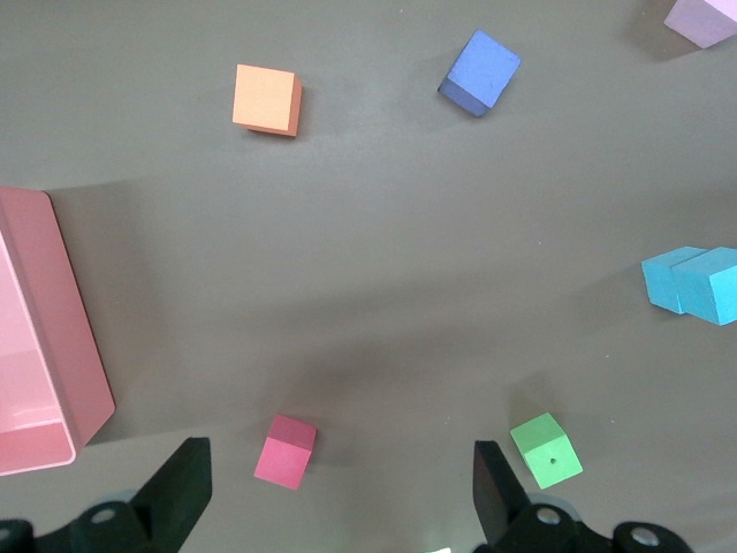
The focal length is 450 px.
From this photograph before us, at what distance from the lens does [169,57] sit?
0.518 meters

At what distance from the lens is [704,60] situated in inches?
21.09

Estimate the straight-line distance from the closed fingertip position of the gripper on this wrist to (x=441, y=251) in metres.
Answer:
0.430

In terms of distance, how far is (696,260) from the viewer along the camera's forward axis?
516 mm

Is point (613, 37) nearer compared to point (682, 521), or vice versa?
point (613, 37)

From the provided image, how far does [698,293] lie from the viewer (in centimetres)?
49.3

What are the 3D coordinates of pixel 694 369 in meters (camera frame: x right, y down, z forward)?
(0.447, 0.121, 0.612)

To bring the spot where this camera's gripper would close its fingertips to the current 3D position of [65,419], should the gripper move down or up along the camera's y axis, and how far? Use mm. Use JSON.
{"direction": "down", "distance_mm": 91}

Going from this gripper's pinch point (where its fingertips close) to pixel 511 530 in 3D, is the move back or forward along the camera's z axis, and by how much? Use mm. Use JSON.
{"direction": "back", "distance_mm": 62}

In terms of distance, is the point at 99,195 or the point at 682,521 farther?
the point at 682,521

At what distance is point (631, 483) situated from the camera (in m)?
0.644

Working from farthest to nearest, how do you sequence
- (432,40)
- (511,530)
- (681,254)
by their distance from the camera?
(681,254), (432,40), (511,530)

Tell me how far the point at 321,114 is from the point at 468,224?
0.224 metres

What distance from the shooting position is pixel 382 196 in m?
0.556

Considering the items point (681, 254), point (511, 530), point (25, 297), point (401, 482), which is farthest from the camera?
point (401, 482)

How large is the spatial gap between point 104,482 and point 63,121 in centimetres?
48.2

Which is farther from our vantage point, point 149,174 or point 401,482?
point 401,482

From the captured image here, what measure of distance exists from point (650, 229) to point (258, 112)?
0.504 meters

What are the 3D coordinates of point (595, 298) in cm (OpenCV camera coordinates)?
(29.7, 2.3, 58.9)

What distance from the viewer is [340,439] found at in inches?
24.33

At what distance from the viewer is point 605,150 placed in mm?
552

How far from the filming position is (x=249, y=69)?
1.523ft

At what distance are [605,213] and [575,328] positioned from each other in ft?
0.509

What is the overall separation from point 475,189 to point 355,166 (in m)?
0.152

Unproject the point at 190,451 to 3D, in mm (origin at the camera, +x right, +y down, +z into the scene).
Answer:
(-56, 52, 136)

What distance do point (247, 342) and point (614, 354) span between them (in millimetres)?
496

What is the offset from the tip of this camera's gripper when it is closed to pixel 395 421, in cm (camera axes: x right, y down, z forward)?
(4.3, 13.0, 45.0)
